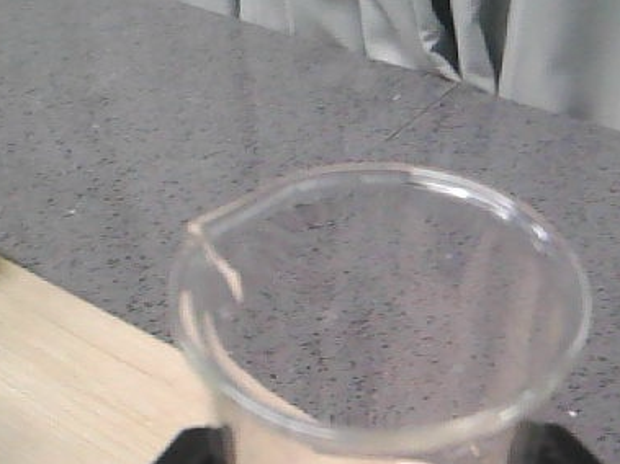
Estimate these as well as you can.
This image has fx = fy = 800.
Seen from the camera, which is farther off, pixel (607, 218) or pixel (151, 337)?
pixel (607, 218)
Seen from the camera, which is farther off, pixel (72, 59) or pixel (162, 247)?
pixel (72, 59)
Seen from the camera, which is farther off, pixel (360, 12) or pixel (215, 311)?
pixel (360, 12)
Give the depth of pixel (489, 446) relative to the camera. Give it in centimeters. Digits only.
8.5
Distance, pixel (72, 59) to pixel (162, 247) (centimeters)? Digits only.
24.4
